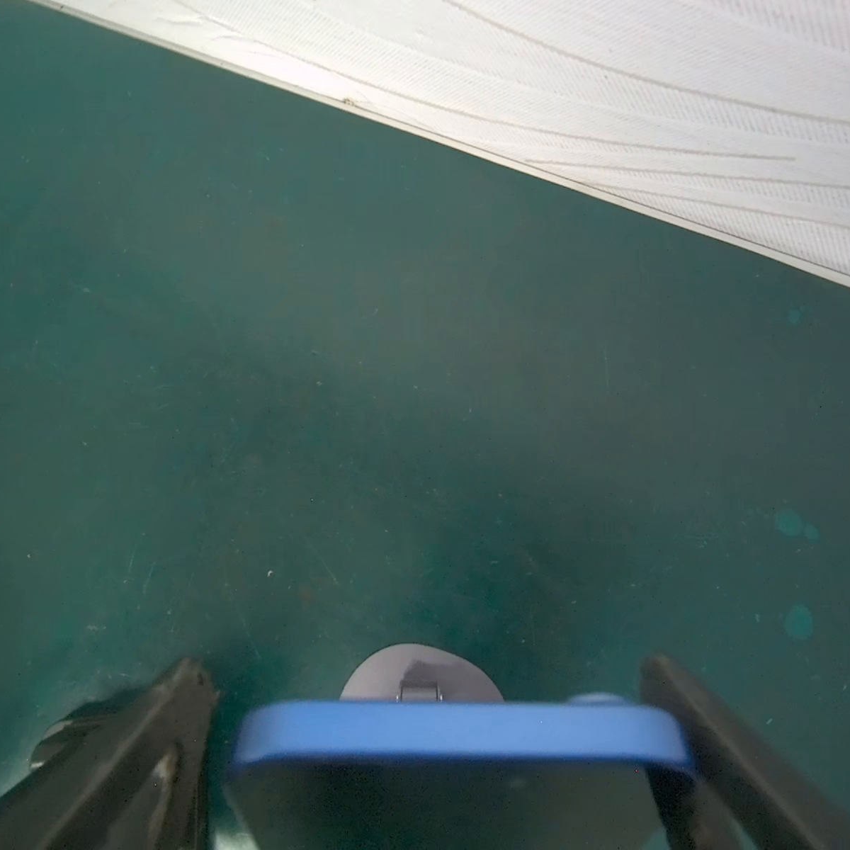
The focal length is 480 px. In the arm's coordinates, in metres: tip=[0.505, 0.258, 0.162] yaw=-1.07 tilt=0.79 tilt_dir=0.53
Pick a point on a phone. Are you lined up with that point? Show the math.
Phone: pixel (456, 735)
Where the gripper would land if lowered straight down: (414, 685)
Gap right in the image ≈ 0.007 m
Gap up in the image ≈ 0.000 m
Image right, in the arm's axes = (cos(yaw), sin(yaw)) = (cos(-1.07), sin(-1.07)) = (0.480, -0.877)
Image up, in the arm's axes = (-sin(yaw), cos(yaw)) = (0.877, 0.480)
Move = gap right × image right + gap up × image up = 0.007 × (0.480, -0.877) + 0.000 × (0.877, 0.480) = (0.003, -0.006) m
New position = tip + move = (0.505, 0.258) + (0.003, -0.006) = (0.508, 0.252) m
Length of the move = √(0.003² + (-0.006)²) = 0.007 m
Lined up (within 0.02 m)? 0.007 < 0.02, so yes
